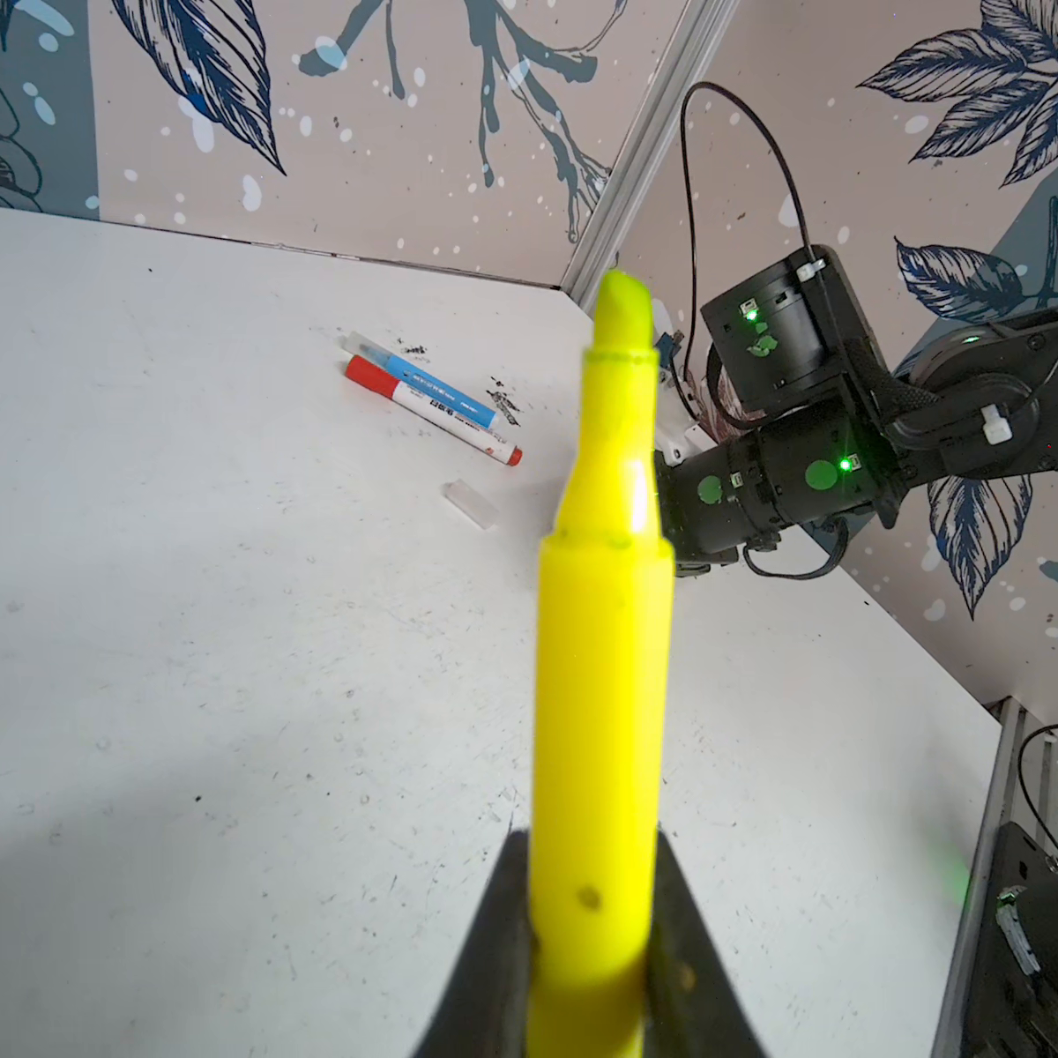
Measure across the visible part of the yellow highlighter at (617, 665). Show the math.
Physical size: about 1.5 cm
Opposite edges: (537, 663), (666, 667)
Size in pixels = sqrt((666 - 537)^2 + (667 - 663)^2) = 129 px
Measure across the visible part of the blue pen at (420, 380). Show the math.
Physical size: about 13.4 cm
Opposite edges: (346, 338), (494, 421)
Size in pixels = sqrt((494 - 346)^2 + (421 - 338)^2) = 170 px
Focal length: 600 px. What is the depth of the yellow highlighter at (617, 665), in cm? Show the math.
Depth = focal length * physical size / size in pixels = 600 * 1.5 / 129 = 7.0 cm
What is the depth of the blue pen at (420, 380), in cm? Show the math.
Depth = focal length * physical size / size in pixels = 600 * 13.4 / 170 = 47.3 cm
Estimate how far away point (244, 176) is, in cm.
52.7
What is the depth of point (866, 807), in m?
0.407
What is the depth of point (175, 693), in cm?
24.8
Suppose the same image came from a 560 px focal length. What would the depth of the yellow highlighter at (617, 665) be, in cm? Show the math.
Depth = focal length * physical size / size in pixels = 560 * 1.5 / 129 = 6.5 cm
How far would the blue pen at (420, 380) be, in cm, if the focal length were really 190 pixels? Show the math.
Depth = focal length * physical size / size in pixels = 190 * 13.4 / 170 = 15.0 cm
